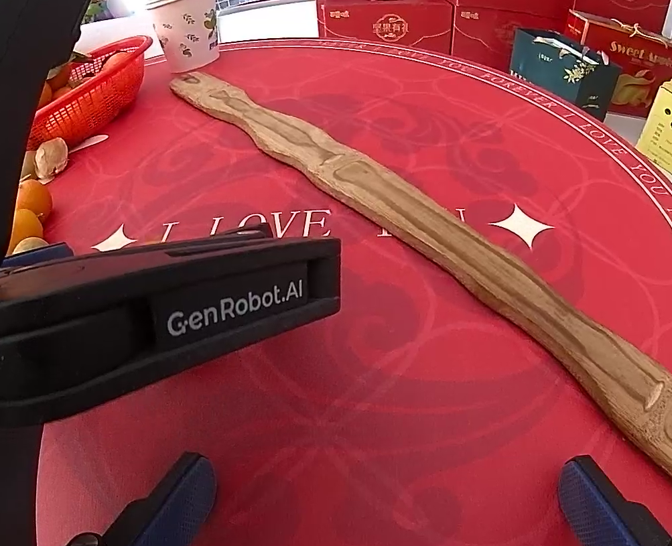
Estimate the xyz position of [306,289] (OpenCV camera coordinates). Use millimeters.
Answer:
(-7, 4, 94)

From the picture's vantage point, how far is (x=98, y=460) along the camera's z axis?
0.372ft

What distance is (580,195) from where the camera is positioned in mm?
179

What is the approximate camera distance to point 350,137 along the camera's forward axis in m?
0.222

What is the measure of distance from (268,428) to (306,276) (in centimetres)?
5.3

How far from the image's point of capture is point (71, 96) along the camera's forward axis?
23.2cm

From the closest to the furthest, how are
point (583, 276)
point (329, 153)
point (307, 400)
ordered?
1. point (307, 400)
2. point (583, 276)
3. point (329, 153)

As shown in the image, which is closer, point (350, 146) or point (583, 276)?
point (583, 276)

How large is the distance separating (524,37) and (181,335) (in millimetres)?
1245

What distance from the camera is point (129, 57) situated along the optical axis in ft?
0.864

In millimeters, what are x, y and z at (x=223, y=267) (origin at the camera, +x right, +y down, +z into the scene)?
(-21, -1, 74)

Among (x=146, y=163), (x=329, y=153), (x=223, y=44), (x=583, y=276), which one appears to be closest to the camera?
(x=583, y=276)

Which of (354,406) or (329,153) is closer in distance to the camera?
(354,406)

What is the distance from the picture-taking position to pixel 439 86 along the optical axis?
0.877 feet

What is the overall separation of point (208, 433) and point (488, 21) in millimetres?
1351

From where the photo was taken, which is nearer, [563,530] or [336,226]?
[563,530]

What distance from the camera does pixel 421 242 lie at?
15.4cm

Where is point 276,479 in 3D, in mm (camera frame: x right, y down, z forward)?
(-18, 58, 107)

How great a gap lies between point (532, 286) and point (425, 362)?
0.048m

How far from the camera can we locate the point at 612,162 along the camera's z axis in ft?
0.655

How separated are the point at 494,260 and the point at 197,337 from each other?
0.369ft

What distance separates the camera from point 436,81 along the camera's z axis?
10.77 inches

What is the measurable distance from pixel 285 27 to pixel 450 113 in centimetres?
138.0
